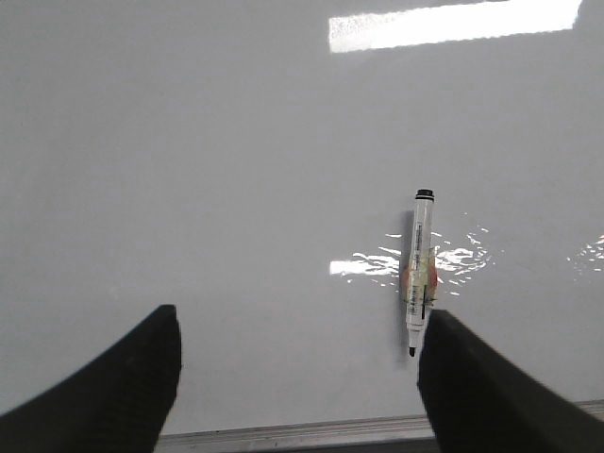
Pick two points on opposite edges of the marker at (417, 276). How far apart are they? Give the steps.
True span ≈ 13.7 cm
Endpoints: (414, 353), (422, 189)
Span in pixels = √((422 - 414)² + (353 - 189)²) = 164 px
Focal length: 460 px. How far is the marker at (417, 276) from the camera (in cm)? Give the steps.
Distance = focal length · true span / span in pixels = 460 · 13.7 / 164 = 38.4 cm
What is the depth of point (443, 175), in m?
0.42
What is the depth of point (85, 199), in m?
0.42
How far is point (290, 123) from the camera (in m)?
0.43
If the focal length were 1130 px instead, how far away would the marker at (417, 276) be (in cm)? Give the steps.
Distance = focal length · true span / span in pixels = 1130 · 13.7 / 164 = 94.4 cm
